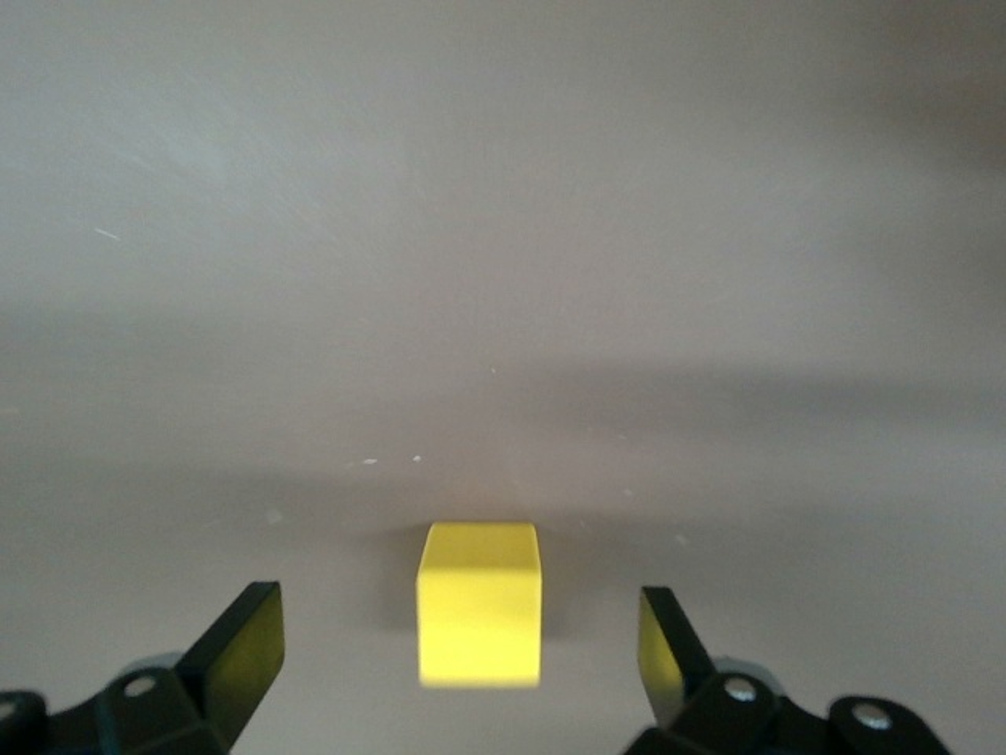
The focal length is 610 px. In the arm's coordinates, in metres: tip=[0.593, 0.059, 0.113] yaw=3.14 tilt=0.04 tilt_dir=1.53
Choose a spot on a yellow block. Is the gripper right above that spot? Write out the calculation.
Yellow block: at (480, 567)
Going straight down, the gripper lands at: (481, 469)
Offset right in the picture ≈ 0.000 m
Offset up in the picture ≈ -0.028 m
Picture right, in the arm's axes = (cos(yaw), sin(yaw)) = (cos(3.14), sin(3.14)) = (-1.000, 0.002)
Picture up, in the arm's axes = (-sin(yaw), cos(yaw)) = (-0.002, -1.000)
Move = offset right × picture right + offset up × picture up = 0.000 × (-1.000, 0.002) + (-0.028) × (-0.002, -1.000) = (0.000, 0.028) m
New position = tip + move = (0.593, 0.059) + (0.000, 0.028) = (0.593, 0.087) m
Length of the move = √(0.000² + 0.028²) = 0.028 m
Lined up (within 0.02 m)? 0.028 ≥ 0.02, so no
